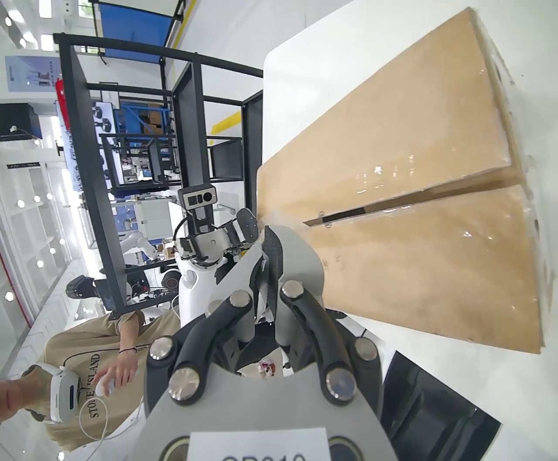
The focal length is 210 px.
checking depth order, point [56, 274] or point [391, 320] nearer the camera?
=> Point [391, 320] is the nearer one.
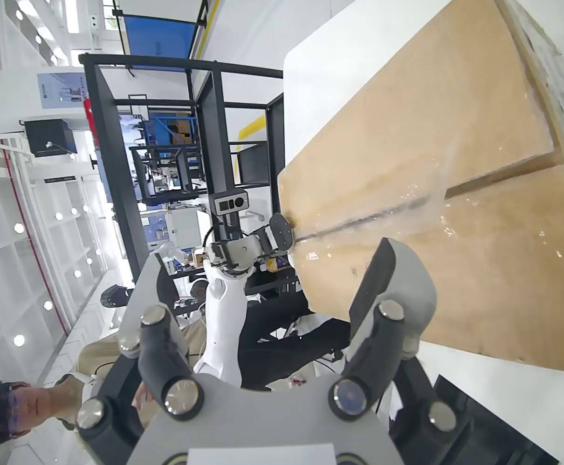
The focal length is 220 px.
checking depth order, point [339, 235] or point [157, 278] nearer the camera?
=> Point [157, 278] is the nearer one.
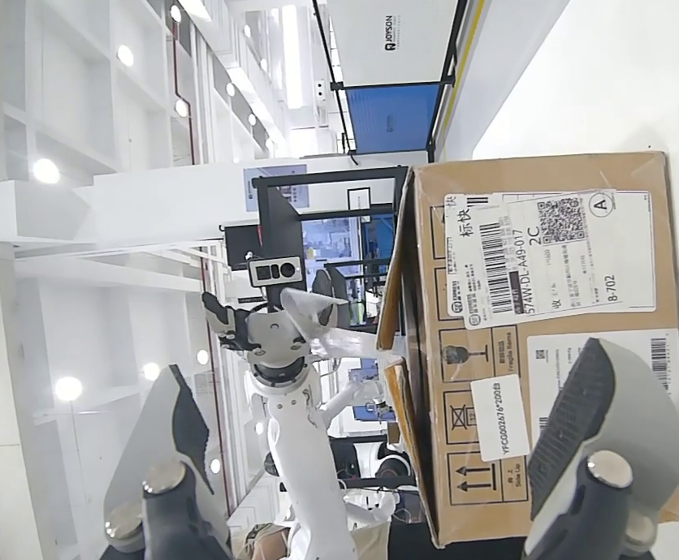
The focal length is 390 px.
checking depth order, point [409, 97] or point [648, 287] nearer the camera?
=> Point [648, 287] is the nearer one.
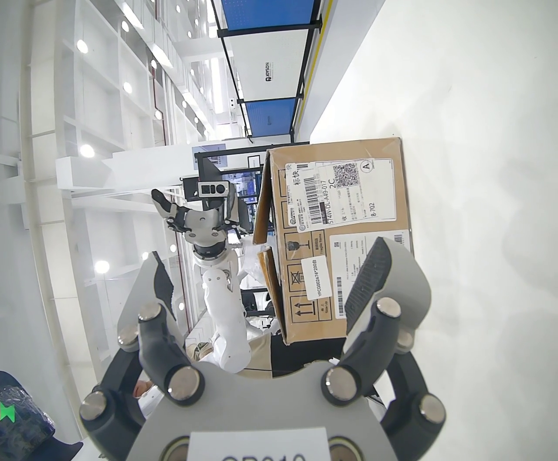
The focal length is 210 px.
checking depth order, point [423, 168] or point [272, 50] nearer the camera?
=> Point [423, 168] is the nearer one.
